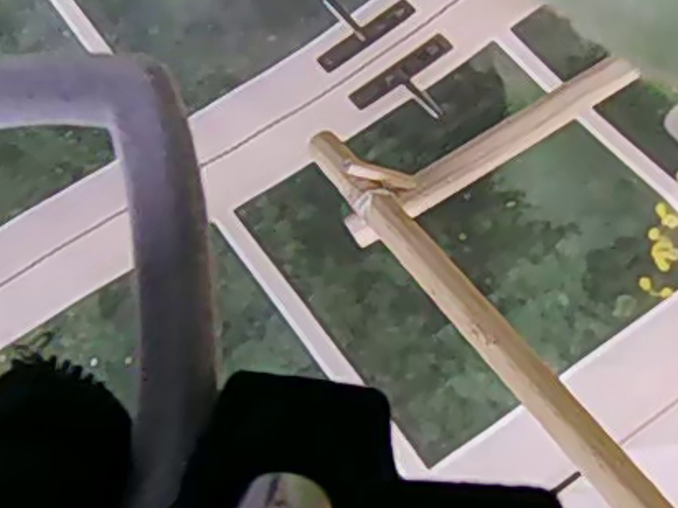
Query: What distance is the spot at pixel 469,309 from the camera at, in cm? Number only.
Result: 33.0
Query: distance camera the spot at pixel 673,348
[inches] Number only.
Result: 18.6
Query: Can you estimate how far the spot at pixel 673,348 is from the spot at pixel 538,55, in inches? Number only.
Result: 8.4
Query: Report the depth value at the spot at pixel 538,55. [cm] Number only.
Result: 58.7
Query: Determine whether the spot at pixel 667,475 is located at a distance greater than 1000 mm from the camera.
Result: No.
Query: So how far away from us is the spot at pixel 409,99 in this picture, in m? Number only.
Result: 0.585
